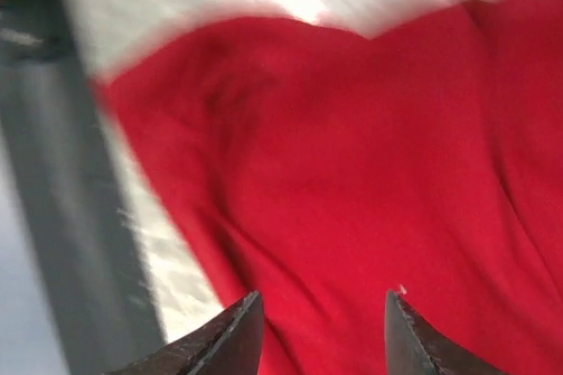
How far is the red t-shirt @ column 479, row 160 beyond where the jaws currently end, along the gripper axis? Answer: Around 5.1 in to go.
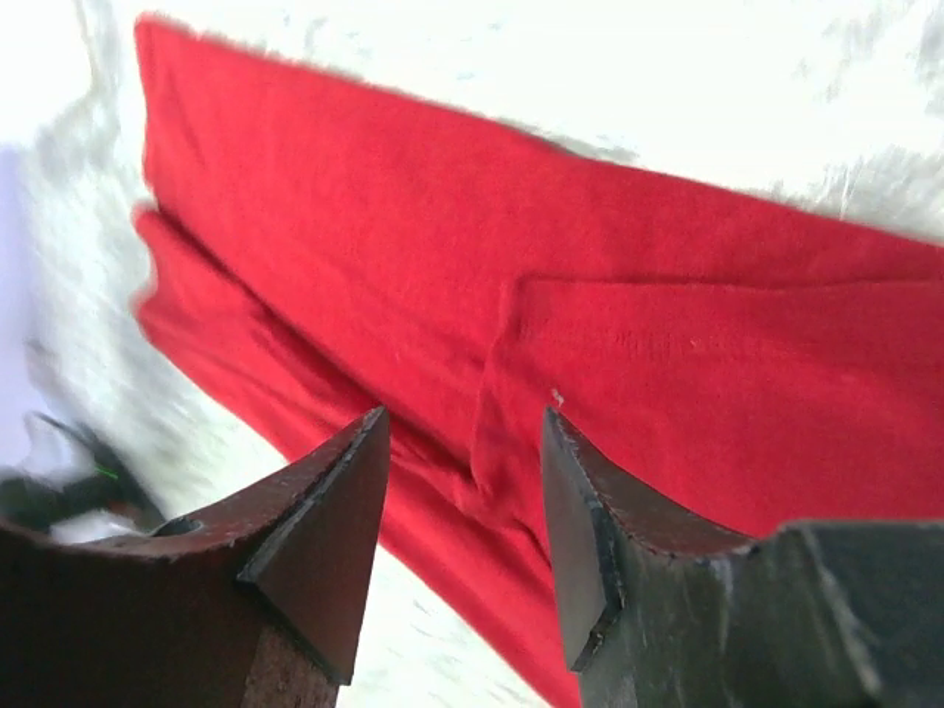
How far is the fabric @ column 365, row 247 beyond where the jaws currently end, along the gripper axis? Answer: Around 5.9 in to go.
